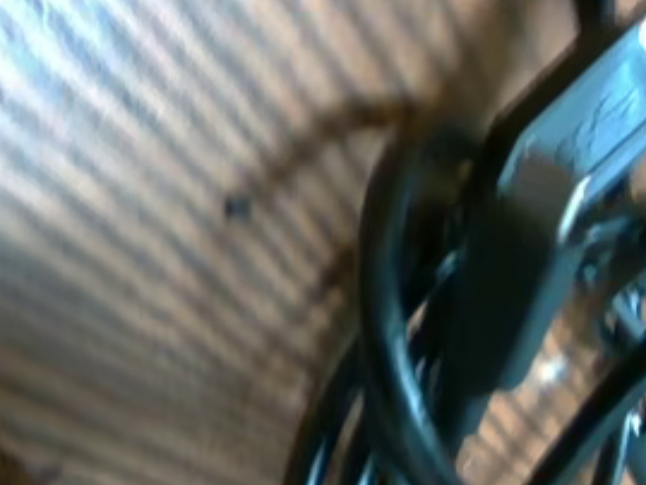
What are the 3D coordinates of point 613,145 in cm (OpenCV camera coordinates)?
(3.8, -1.3, 10.5)

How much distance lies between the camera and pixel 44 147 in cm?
7.7

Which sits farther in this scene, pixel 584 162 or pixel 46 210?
pixel 584 162

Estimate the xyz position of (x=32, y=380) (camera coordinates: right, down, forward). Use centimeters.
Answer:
(-3.2, 1.5, 8.5)

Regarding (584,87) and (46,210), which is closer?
(46,210)

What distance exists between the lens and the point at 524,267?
0.10m

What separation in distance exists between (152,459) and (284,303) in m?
0.03

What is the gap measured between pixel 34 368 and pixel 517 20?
0.08 meters

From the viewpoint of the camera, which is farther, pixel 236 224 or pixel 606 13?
pixel 606 13

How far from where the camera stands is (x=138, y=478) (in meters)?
0.10

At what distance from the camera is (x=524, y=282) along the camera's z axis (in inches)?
3.96

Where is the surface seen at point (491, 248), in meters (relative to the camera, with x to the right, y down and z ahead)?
(0.021, 0.001, 0.101)

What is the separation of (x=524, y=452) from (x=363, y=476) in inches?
2.52

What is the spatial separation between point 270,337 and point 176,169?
0.097 ft

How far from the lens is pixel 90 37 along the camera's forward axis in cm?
7.7

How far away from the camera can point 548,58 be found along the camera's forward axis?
126 millimetres

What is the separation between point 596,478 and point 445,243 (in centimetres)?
7.5

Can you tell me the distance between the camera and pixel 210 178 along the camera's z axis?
92mm

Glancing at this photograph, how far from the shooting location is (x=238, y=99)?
0.298ft

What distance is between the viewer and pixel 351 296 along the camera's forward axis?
0.12 metres

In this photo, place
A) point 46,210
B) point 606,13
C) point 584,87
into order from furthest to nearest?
point 606,13, point 584,87, point 46,210

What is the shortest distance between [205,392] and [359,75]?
0.05m

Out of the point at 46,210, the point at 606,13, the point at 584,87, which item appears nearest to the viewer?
the point at 46,210
